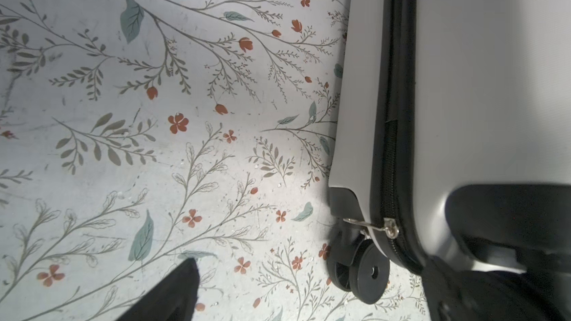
If they were matching objects, which would take up fewer pixels in this wrist-camera shot, the luggage at (x=483, y=178) or the wheel at (x=370, y=268)?
the wheel

Moving a pointer rightward across the image, is the luggage at (x=483, y=178) reached after the wheel at (x=370, y=268)?
yes

Moving the luggage at (x=483, y=178) and the wheel at (x=370, y=268) only sideways so that one eclipses the other as seen from the camera, which gets eclipsed, the luggage at (x=483, y=178) or the wheel at (x=370, y=268)?
the wheel

If I want a cropped picture showing the luggage at (x=483, y=178) without the wheel at (x=370, y=268), should I cut from the right or left side?
left

